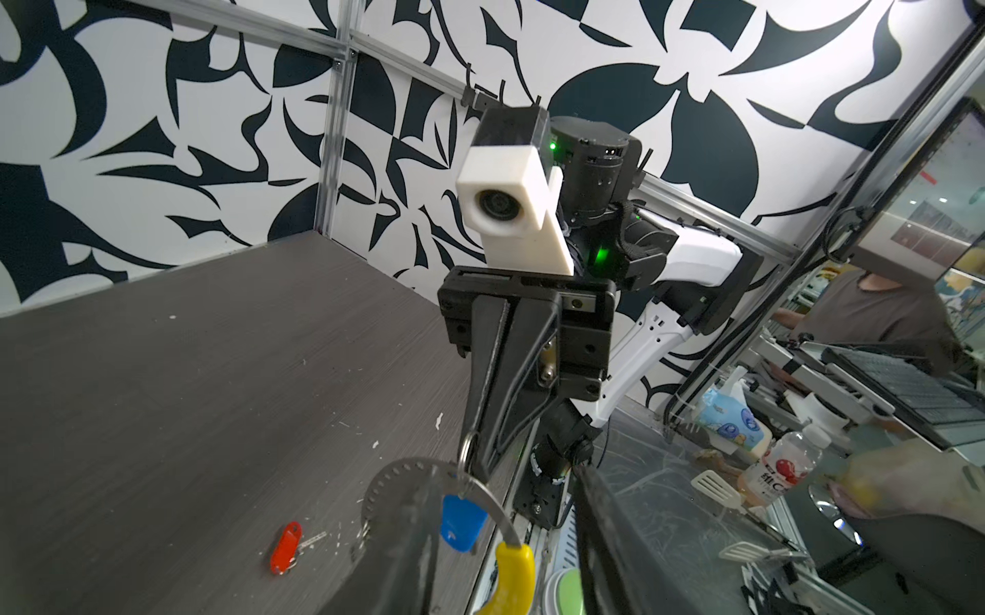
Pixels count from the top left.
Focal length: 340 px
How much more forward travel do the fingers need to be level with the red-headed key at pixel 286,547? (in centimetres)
16.2

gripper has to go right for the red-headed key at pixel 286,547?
nope

